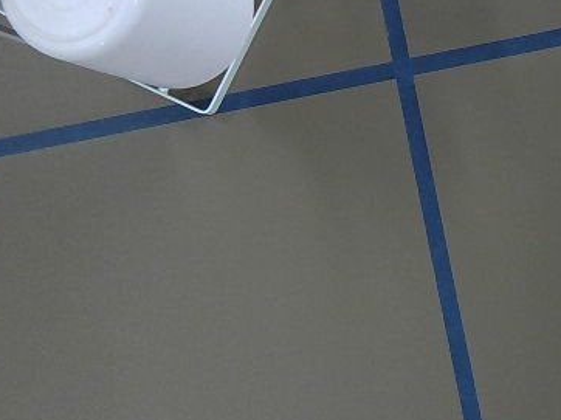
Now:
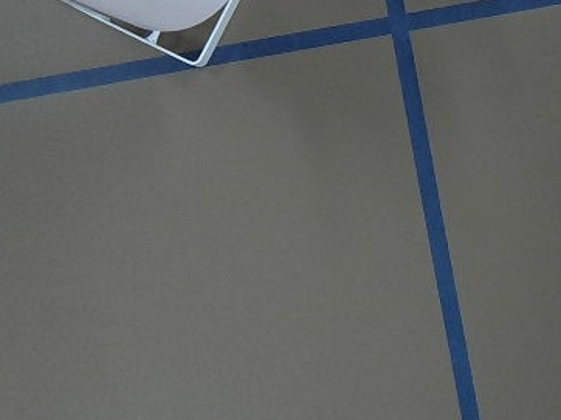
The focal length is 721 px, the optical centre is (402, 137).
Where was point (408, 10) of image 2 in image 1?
[411, 54]
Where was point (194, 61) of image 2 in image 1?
[204, 109]
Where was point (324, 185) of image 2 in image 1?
[333, 228]
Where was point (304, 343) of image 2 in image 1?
[316, 384]
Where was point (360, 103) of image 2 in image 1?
[367, 146]
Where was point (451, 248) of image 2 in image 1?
[459, 288]
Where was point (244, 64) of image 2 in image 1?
[252, 111]
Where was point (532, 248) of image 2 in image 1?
[539, 287]
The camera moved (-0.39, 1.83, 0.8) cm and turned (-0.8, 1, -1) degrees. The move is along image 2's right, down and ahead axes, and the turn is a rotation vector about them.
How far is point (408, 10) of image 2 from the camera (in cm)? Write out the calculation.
Same point in image 1: (411, 54)
Lens distortion: small
Corrected for the turn = (411, 54) rotated by (0.8, -1, 1) degrees = (400, 44)
Shift in y = 44 − 10 = 34 px
Pixels from centre = 44 − 137 = -93 px
Depth = (focal length × move down − pixels from centre × move ahead) / shift = (721 × 1.83 − (-93) × 0.8) / 34 = (1319.43 − (-74.4)) / 34 = 1393.83 / 34 = 41.0 cm
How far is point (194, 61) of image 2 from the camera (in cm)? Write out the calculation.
Same point in image 1: (204, 109)
Lens distortion: small
Corrected for the turn = (204, 109) rotated by (0.8, -1, 1) degrees = (191, 95)
Shift in y = 95 − 61 = 34 px
Pixels from centre = 95 − 137 = -42 px
Depth = (focal length × move down − pixels from centre × move ahead) / shift = (721 × 1.83 − (-42) × 0.8) / 34 = (1319.43 − (-33.6)) / 34 = 1353.03 / 34 = 39.8 cm
